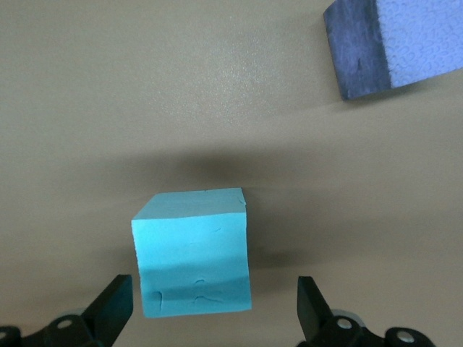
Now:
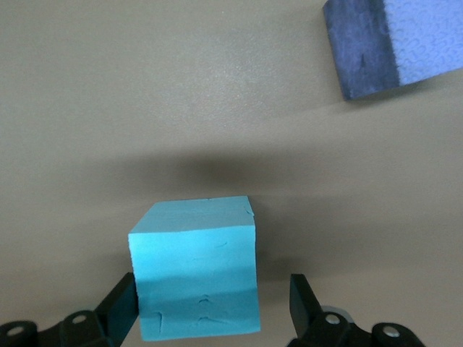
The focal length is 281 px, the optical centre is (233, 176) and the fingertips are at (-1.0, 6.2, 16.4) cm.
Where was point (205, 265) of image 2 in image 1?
[200, 249]
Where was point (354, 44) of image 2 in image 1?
[351, 49]
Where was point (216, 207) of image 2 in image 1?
[212, 198]
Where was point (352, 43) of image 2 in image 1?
[350, 47]
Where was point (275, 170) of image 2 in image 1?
[275, 164]
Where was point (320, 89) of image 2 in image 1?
[319, 89]
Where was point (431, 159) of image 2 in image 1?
[422, 156]
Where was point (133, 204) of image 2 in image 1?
[135, 195]
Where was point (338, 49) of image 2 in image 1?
[337, 53]
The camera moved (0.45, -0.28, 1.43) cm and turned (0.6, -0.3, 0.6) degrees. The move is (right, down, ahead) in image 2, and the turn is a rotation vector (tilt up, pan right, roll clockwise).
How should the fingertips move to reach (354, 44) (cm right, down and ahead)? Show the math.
Same point in image 1: (351, 49)
Lens distortion: small
Corrected for the turn = (351, 49) rotated by (-0.6, 0.3, -0.6) degrees = (351, 51)
Parallax in y = 51 - 44 = 7 px, too small to triangulate
Estimated depth ≈ 15.1 cm
Right of the camera = (x - centre x) × depth / focal length = (354 - 233) × 15.1 / 281 = 6.5 cm
Down from the camera = (y - centre y) × depth / focal length = (44 - 176) × 15.1 / 281 = -7.1 cm
From the fingertips = (right, down, depth) - fingertips = (6.5, -7.1, 15.1) - (-1.0, 6.2, 16.4) = (7.5, -13.3, -1.3) cm
Between the fingers? no
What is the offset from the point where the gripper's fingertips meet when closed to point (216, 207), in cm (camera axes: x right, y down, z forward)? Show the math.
Same point in image 1: (212, 198)
Lens distortion: small
Corrected for the turn = (212, 198) rotated by (-0.6, 0.3, -0.6) degrees = (214, 201)
Parallax in y = 201 - 207 = -6 px, too small to triangulate
Estimated depth ≈ 16.5 cm
Right of the camera = (x - centre x) × depth / focal length = (216 - 233) × 16.5 / 281 = -1.0 cm
Down from the camera = (y - centre y) × depth / focal length = (207 - 176) × 16.5 / 281 = 1.8 cm
From the fingertips = (right, down, depth) - fingertips = (-1.0, 1.8, 16.5) - (-1.0, 6.2, 16.4) = (0.0, -4.4, 0.1) cm
Between the fingers? no
